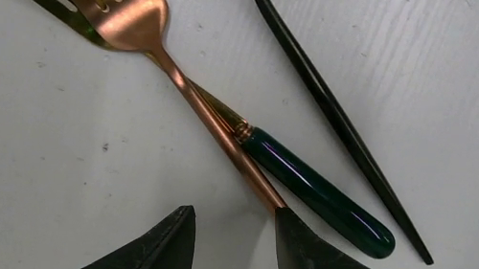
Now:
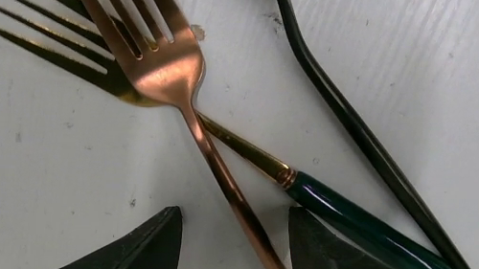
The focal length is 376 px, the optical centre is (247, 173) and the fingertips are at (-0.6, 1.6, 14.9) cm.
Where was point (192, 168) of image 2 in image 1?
[165, 111]
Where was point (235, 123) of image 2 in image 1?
[206, 65]
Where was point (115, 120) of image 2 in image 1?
[87, 62]
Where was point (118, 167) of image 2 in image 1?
[90, 109]
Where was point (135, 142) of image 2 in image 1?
[108, 84]
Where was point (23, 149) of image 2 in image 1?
out of view
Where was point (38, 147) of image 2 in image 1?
[8, 88]
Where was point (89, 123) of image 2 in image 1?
[61, 63]
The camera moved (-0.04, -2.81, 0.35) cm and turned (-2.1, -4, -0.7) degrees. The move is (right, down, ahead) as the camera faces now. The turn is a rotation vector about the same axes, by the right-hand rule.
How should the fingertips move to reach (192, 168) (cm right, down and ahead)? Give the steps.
Same point in image 1: (165, 111)
Lens distortion: small
Without the rotation = (165, 111) rotated by (2.1, 4, 0.7) degrees = (193, 97)
Disparity in y = 97 - 168 = -71 px
Pixels from centre = 97 - 173 = -76 px
Depth = (focal length * move down - pixels from centre * move ahead) / disparity = (376 * (-2.81) - (-76) * 0.35) / (-71) = (-1056.56 - (-26.6)) / (-71) = -1029.96 / (-71) = 14.5 cm
Right of the camera = (x - centre x) * depth / focal length = (192 - 247) * 14.5 / 376 = -2.1 cm
Down from the camera = (y - centre y) * depth / focal length = (168 - 173) * 14.5 / 376 = -0.2 cm
From the fingertips = (right, down, depth) - fingertips = (-2.1, -0.2, 14.5) - (-0.6, 1.6, 14.9) = (-1.5, -1.8, -0.4) cm
Would the fingertips close on that exact spot? maybe
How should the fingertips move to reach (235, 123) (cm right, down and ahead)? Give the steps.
Same point in image 1: (206, 65)
Lens distortion: small
Without the rotation = (206, 65) rotated by (2.1, 4, 0.7) degrees = (234, 50)
Disparity in y = 50 - 123 = -73 px
Pixels from centre = 50 - 173 = -123 px
Depth = (focal length * move down - pixels from centre * move ahead) / disparity = (376 * (-2.81) - (-123) * 0.35) / (-73) = (-1056.56 - (-43.05)) / (-73) = -1013.51 / (-73) = 13.9 cm
Right of the camera = (x - centre x) * depth / focal length = (235 - 247) * 13.9 / 376 = -0.4 cm
Down from the camera = (y - centre y) * depth / focal length = (123 - 173) * 13.9 / 376 = -1.8 cm
From the fingertips = (right, down, depth) - fingertips = (-0.4, -1.8, 13.9) - (-0.6, 1.6, 14.9) = (0.2, -3.4, -1.0) cm
Would the fingertips close on that exact spot? no
